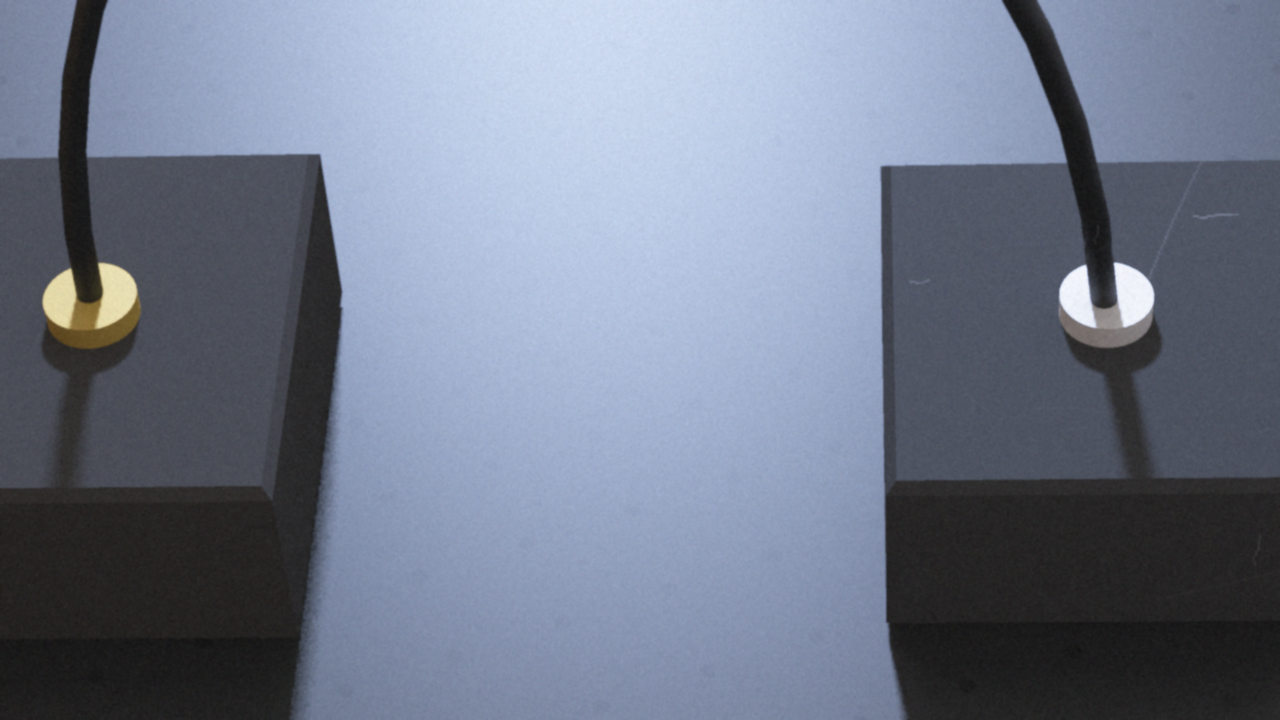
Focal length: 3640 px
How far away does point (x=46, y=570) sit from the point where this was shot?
The depth is 673 millimeters.
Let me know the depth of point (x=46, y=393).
Its depth is about 675 millimeters.
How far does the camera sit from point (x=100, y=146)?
Maybe 784 millimeters.
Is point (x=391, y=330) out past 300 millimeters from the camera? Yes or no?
yes
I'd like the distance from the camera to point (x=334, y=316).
Its depth is about 736 millimeters.
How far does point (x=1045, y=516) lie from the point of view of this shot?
I'd say 656 millimeters.
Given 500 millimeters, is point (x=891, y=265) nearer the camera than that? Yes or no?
no
